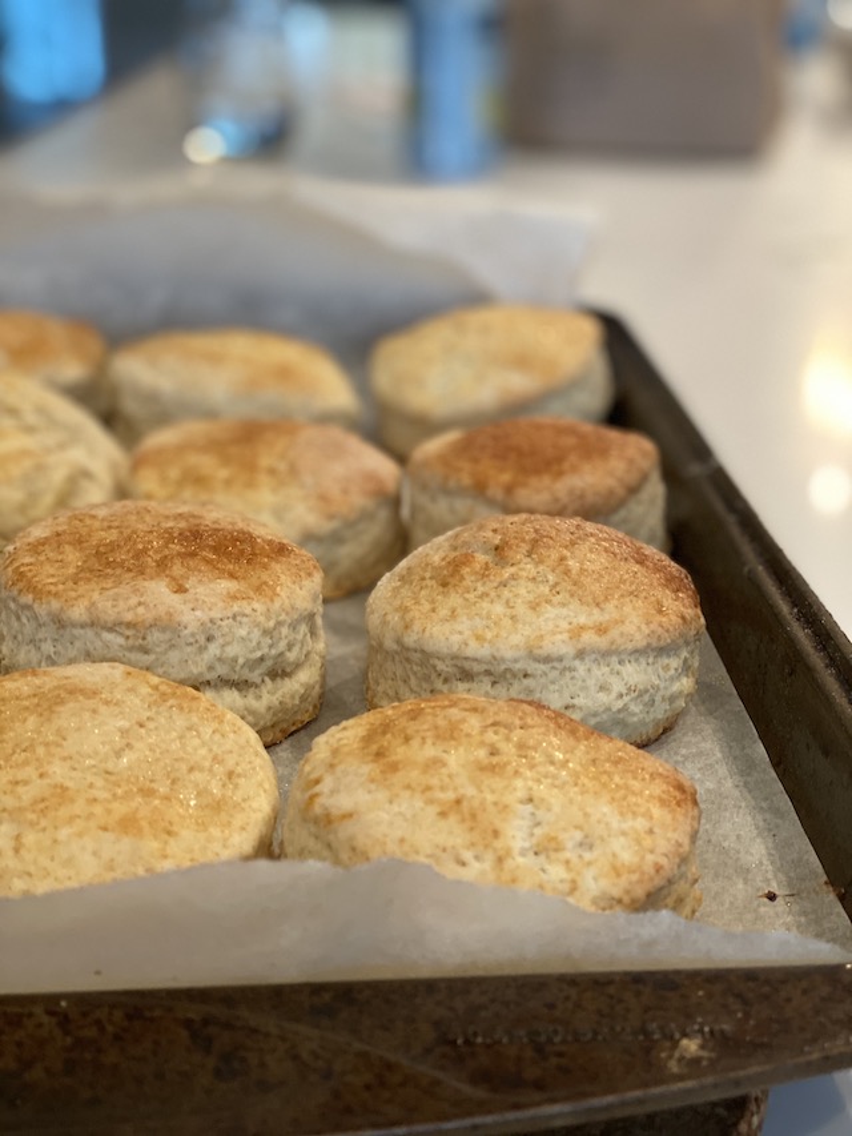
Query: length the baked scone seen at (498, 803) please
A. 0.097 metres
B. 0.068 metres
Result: B.
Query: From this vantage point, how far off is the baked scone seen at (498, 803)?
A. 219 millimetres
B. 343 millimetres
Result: B.
